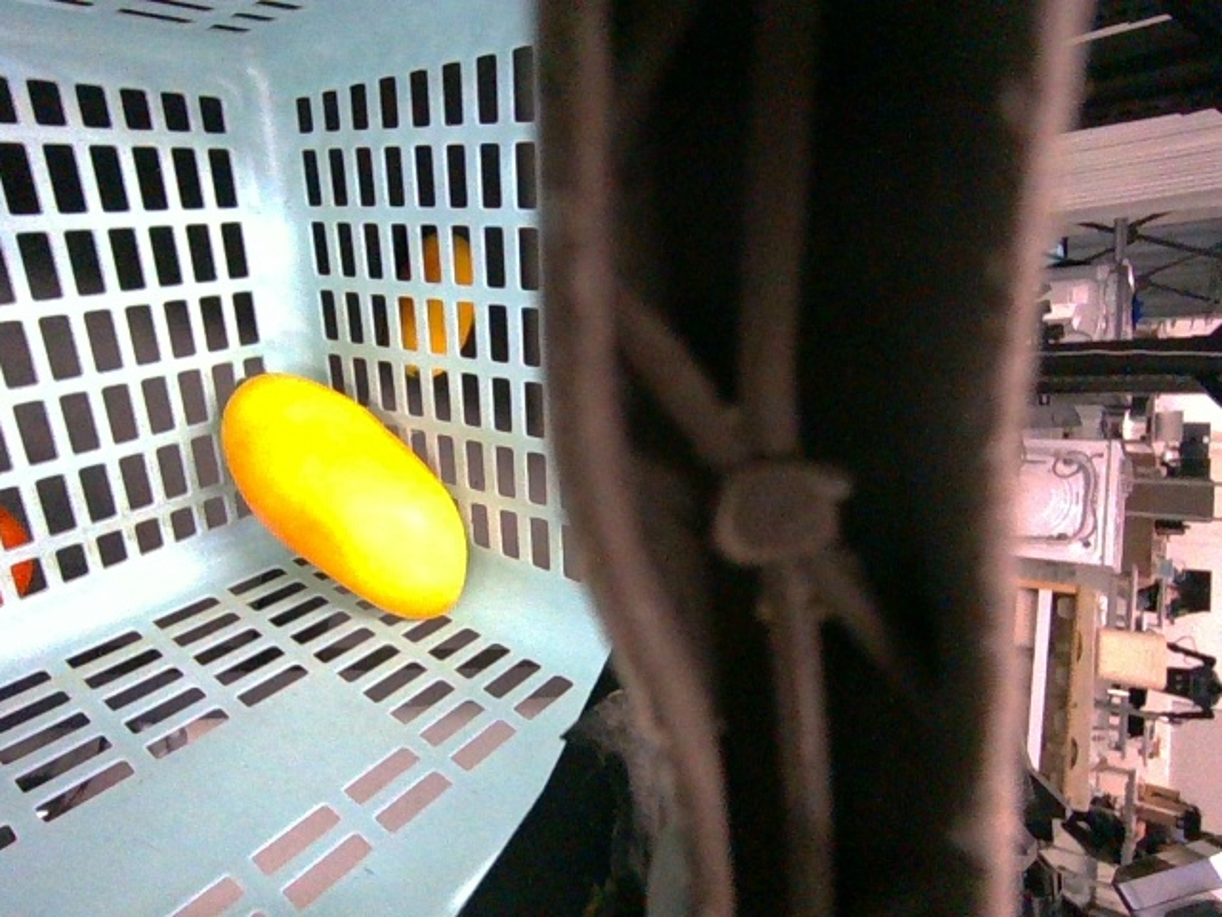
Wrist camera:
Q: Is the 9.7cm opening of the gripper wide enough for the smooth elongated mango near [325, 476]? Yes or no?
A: yes
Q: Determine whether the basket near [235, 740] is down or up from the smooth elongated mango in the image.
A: down
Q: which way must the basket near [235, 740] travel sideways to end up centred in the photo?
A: right
